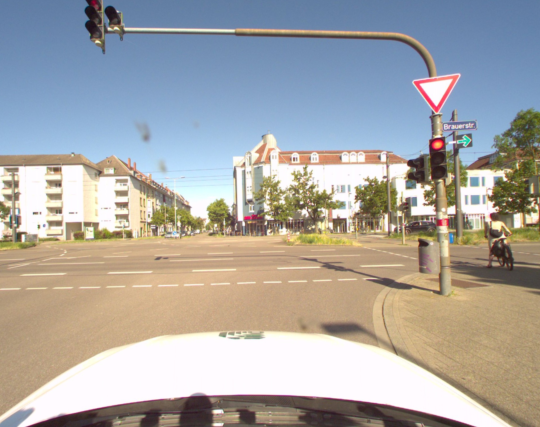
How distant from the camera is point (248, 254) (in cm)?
1462

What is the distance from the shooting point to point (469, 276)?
8.03 meters

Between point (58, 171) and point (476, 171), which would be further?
point (476, 171)

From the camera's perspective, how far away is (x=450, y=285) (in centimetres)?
687

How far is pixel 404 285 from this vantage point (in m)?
7.00

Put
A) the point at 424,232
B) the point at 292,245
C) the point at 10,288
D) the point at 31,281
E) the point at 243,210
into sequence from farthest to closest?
the point at 243,210 → the point at 424,232 → the point at 292,245 → the point at 31,281 → the point at 10,288

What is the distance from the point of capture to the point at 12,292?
6107 millimetres

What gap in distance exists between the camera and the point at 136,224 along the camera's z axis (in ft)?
204

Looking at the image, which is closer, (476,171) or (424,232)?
(424,232)

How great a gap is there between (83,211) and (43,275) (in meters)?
51.2

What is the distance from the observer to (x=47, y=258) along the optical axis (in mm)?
14782

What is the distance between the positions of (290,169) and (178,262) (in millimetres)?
46784

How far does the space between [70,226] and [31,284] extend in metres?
56.1

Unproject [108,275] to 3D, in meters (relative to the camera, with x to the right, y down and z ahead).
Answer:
(-5.41, 2.03, 8.63)

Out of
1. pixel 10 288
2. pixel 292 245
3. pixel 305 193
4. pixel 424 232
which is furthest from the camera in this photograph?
pixel 305 193

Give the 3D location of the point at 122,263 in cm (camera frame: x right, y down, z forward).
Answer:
(-670, 221, 1183)

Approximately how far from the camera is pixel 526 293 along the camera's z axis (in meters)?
5.96

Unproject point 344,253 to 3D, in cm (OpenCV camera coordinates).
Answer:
(360, 200, 1424)

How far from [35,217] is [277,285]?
6213 centimetres

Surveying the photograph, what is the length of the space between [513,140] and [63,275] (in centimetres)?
2546

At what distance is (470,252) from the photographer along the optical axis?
46.5ft

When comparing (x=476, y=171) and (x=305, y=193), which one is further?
(x=476, y=171)

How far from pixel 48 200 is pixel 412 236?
61.4 metres
